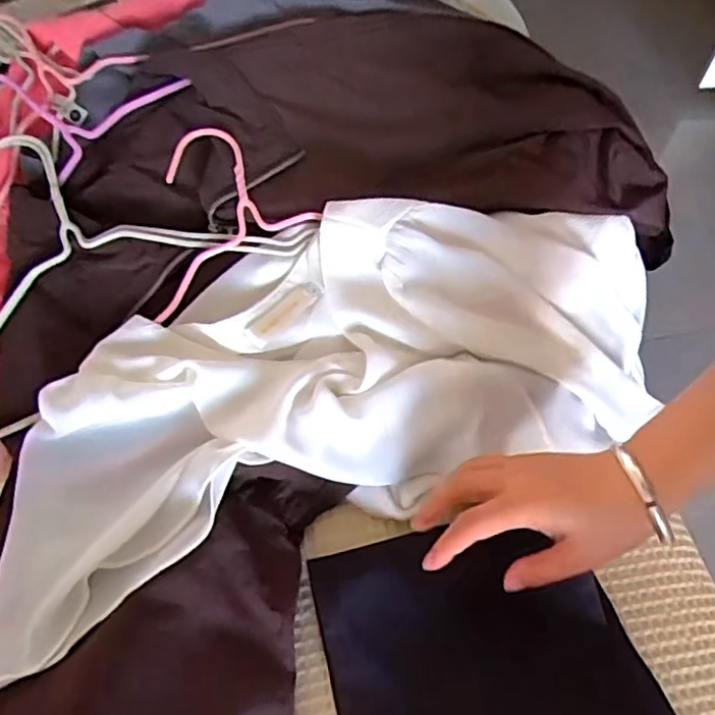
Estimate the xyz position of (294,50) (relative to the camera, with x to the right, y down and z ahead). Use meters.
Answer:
(-0.053, -0.258, 0.538)

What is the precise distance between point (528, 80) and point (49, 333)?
0.464 meters

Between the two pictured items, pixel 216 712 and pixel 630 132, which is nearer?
pixel 216 712

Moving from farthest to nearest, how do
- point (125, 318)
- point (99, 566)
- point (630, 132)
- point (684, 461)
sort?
1. point (630, 132)
2. point (125, 318)
3. point (99, 566)
4. point (684, 461)

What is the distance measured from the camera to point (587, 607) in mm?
411

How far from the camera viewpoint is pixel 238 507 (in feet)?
1.451

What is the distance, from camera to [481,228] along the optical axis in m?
0.495

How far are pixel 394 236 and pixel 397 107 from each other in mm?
130

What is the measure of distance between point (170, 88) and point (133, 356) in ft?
0.749

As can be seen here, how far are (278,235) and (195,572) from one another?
256 millimetres

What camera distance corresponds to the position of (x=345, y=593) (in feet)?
1.339

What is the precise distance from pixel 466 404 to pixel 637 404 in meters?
0.144

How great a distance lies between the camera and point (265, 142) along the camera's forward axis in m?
0.512

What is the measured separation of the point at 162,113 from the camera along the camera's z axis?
525 millimetres

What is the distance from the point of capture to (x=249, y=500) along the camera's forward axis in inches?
17.58

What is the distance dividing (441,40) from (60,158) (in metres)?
0.338

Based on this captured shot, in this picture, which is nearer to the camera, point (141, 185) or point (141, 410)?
point (141, 410)

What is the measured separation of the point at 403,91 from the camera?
1.753 feet

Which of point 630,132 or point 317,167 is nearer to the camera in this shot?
point 317,167

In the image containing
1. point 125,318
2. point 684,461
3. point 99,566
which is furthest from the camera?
point 125,318

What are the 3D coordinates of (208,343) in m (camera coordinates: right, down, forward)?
(-0.111, -0.010, 0.468)

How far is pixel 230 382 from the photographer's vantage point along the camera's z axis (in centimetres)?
45.0

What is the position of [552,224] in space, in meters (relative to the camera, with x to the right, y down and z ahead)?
(0.161, -0.109, 0.524)
